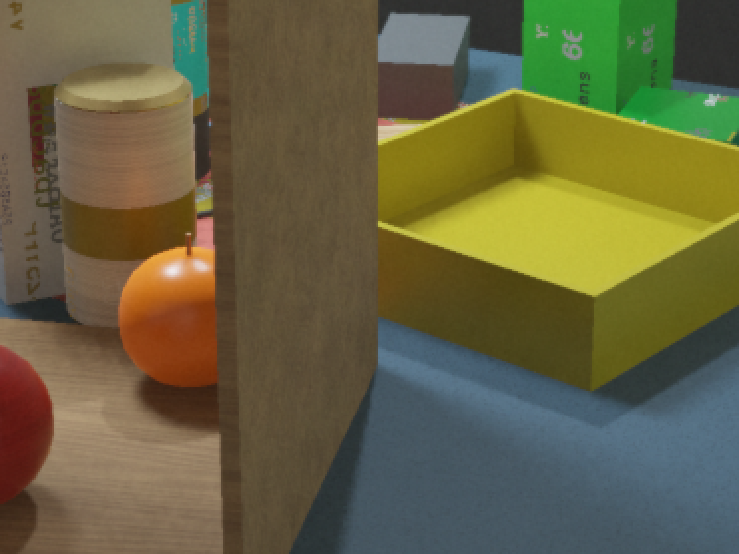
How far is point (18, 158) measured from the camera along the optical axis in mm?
1061

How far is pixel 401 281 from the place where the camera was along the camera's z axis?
105.7cm

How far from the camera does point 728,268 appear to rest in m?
1.07

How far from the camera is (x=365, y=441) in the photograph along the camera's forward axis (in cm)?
95.4

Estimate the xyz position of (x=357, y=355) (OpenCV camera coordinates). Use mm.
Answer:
(-5, 36, 973)

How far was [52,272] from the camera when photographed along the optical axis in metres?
1.09

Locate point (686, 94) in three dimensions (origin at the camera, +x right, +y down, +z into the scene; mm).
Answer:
(196, -113, 1316)

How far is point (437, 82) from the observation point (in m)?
1.34

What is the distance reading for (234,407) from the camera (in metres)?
0.77

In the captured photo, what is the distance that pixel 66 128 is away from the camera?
3.343 ft

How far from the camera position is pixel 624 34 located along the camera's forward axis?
1336 mm
